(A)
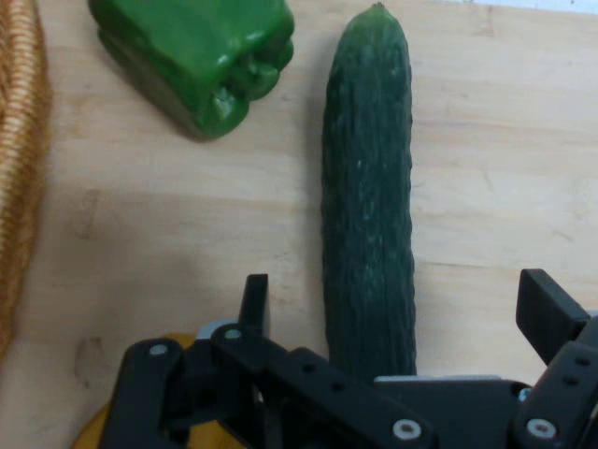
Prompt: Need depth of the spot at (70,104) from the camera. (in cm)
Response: around 28.0 centimetres

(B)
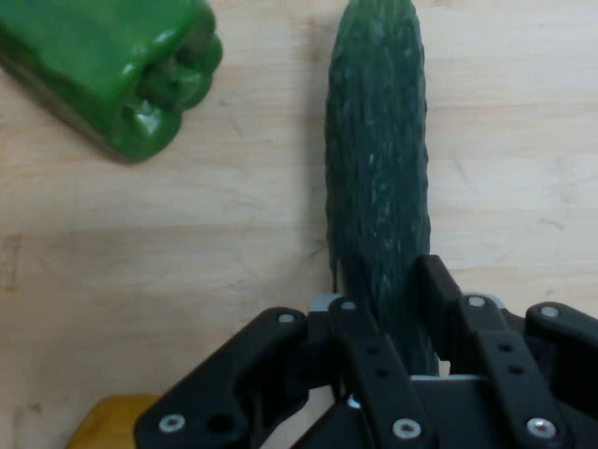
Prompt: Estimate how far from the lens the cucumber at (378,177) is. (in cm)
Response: around 19.0 centimetres

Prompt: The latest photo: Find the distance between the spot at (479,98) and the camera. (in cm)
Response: around 25.5 centimetres

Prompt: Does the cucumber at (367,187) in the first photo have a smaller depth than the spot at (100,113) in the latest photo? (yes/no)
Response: no

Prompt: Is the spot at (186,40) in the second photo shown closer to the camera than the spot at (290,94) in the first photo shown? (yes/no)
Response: yes

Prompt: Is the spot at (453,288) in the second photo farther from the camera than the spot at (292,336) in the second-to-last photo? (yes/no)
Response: no

